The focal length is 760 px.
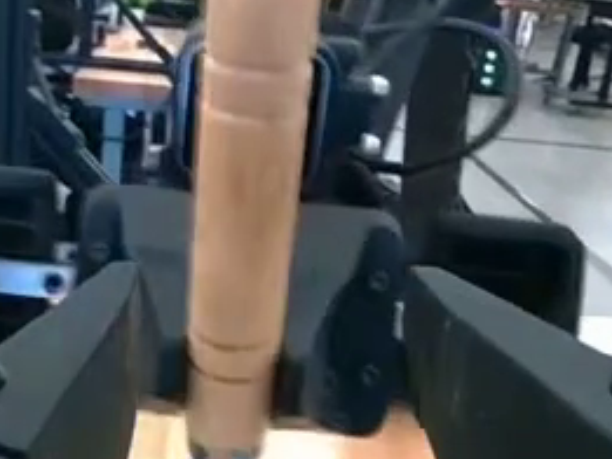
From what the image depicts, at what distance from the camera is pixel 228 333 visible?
0.137 metres

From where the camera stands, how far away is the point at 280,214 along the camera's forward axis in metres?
0.127

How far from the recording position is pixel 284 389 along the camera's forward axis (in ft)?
0.466

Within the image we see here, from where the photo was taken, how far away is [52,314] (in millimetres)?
85

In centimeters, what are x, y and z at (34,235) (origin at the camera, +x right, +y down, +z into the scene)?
(-8.0, 0.2, 21.8)

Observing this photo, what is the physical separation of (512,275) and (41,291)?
0.138 m

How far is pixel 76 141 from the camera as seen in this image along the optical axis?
574 mm

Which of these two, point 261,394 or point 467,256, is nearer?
point 261,394

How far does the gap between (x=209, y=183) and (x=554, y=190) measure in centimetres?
430.5

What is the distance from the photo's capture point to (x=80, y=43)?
1.921 metres

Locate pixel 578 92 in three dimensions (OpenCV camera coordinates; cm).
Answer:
(204.9, -105.8, 605.0)

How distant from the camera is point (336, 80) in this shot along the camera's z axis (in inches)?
9.59

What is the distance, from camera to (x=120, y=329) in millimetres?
87

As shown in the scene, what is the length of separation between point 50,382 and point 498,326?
5.0 centimetres

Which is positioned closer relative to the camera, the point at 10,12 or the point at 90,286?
the point at 90,286

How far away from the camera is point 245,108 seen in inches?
4.69

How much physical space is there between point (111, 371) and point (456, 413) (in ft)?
0.134

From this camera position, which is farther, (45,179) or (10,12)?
(10,12)

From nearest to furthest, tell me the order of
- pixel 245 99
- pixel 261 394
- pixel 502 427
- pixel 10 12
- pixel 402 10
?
1. pixel 502 427
2. pixel 245 99
3. pixel 261 394
4. pixel 402 10
5. pixel 10 12

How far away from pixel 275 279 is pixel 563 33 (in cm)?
613.7

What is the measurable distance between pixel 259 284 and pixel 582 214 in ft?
13.175

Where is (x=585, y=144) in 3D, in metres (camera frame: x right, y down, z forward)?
(1.818, -0.576, 5.268)

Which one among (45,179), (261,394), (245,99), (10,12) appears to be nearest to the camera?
(245,99)
